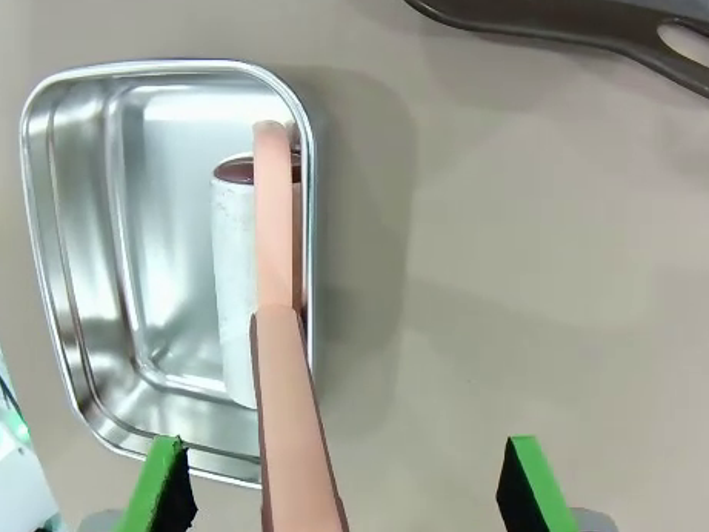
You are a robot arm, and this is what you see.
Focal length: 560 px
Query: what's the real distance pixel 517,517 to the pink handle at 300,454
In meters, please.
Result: Roughly 0.052 m.
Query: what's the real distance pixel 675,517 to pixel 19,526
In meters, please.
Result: Roughly 0.679 m.
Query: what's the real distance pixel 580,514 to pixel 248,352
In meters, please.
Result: Roughly 0.152 m.
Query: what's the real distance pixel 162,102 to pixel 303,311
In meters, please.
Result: Roughly 0.120 m.
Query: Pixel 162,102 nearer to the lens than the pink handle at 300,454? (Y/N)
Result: N.
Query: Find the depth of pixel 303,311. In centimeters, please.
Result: Roughly 20.2 cm.
